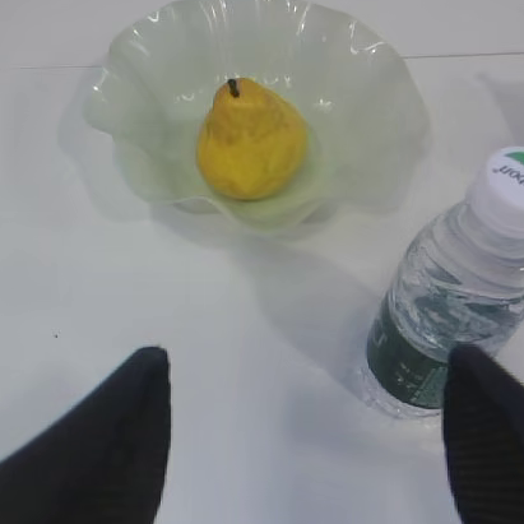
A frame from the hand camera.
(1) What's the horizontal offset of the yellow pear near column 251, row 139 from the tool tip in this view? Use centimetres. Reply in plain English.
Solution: With respect to the gripper tips, the lateral displacement of the yellow pear near column 251, row 139 is 3.1 cm left.
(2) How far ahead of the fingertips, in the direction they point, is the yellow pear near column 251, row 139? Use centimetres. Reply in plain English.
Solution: Along where the gripper points, the separation between its tips and the yellow pear near column 251, row 139 is 26.9 cm.
